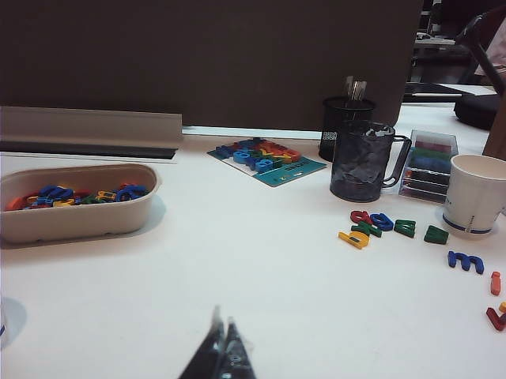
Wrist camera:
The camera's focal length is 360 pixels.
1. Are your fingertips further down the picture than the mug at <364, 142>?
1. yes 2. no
1. yes
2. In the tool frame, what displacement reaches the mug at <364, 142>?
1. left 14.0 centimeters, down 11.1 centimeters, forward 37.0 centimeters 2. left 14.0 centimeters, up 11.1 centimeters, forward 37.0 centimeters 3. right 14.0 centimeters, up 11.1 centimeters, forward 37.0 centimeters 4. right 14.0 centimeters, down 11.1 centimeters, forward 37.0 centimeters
4. right 14.0 centimeters, down 11.1 centimeters, forward 37.0 centimeters
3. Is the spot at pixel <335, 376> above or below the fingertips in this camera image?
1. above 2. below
2. below
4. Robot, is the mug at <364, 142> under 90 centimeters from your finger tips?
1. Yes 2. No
1. Yes
